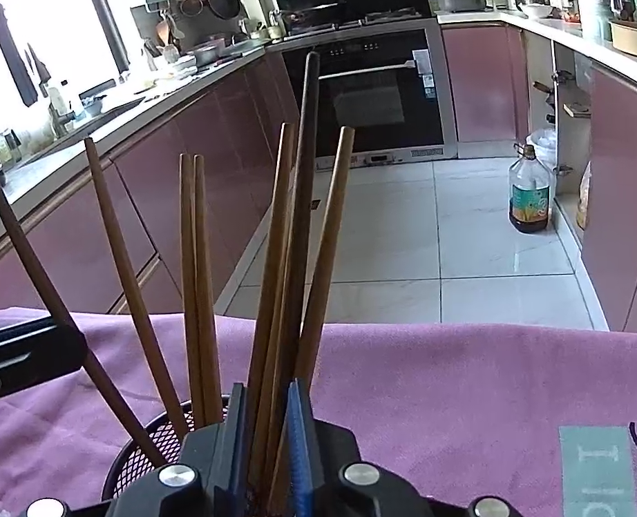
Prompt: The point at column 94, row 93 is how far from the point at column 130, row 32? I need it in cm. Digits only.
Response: 40.1

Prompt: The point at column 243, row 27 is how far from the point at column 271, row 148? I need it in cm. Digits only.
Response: 88.7

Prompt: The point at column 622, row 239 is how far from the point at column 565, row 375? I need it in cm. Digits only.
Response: 87.0

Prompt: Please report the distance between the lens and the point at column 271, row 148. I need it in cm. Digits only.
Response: 212.0

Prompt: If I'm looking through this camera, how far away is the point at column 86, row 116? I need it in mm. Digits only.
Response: 1427

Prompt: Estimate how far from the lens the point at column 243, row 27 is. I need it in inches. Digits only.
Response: 89.8

